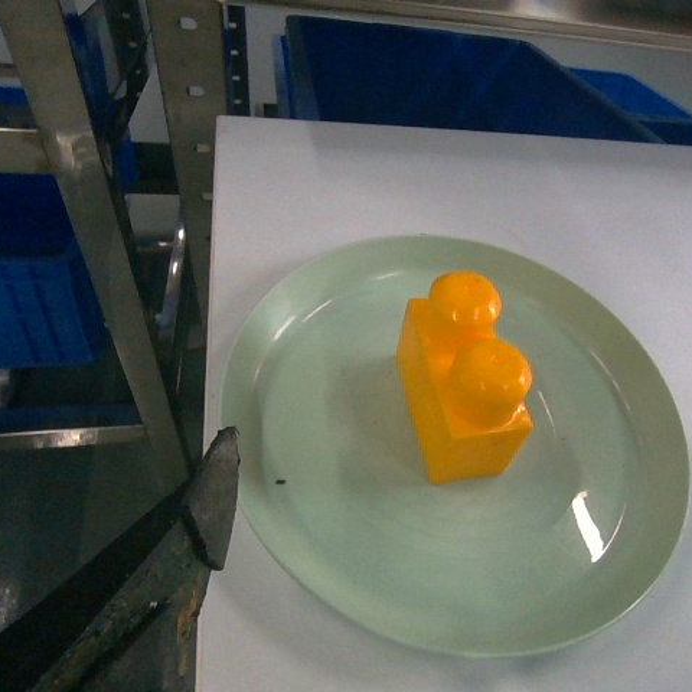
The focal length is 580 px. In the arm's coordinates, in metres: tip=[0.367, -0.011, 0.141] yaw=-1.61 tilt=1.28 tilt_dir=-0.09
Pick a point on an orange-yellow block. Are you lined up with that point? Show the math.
Orange-yellow block: pixel (467, 381)
Spot straight below the gripper: (401, 651)
Error right in the image ≈ 0.016 m
Error up in the image ≈ 0.071 m
Image right, in the arm's axes = (cos(yaw), sin(yaw)) = (cos(-1.61), sin(-1.61)) = (-0.039, -0.999)
Image up, in the arm's axes = (-sin(yaw), cos(yaw)) = (0.999, -0.039)
Move = error right × image right + error up × image up = 0.016 × (-0.039, -0.999) + 0.071 × (0.999, -0.039) = (0.070, -0.019) m
New position = tip + move = (0.367, -0.011) + (0.070, -0.019) = (0.437, -0.030) m
Distance to move = √(0.070² + (-0.019)²) = 0.073 m
Lined up (within 0.02 m)? 0.073 ≥ 0.02, so no
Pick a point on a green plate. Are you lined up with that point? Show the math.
Green plate: pixel (515, 562)
Spot straight below the gripper: (401, 651)
Error right in the image ≈ 0.043 m
Error up in the image ≈ 0.035 m
Image right, in the arm's axes = (cos(yaw), sin(yaw)) = (cos(-1.61), sin(-1.61)) = (-0.039, -0.999)
Image up, in the arm's axes = (-sin(yaw), cos(yaw)) = (0.999, -0.039)
Move = error right × image right + error up × image up = 0.043 × (-0.039, -0.999) + 0.035 × (0.999, -0.039) = (0.033, -0.044) m
New position = tip + move = (0.367, -0.011) + (0.033, -0.044) = (0.400, -0.055) m
Distance to move = √(0.033² + (-0.044)²) = 0.055 m
Lined up (within 0.02 m)? 0.055 ≥ 0.02, so no
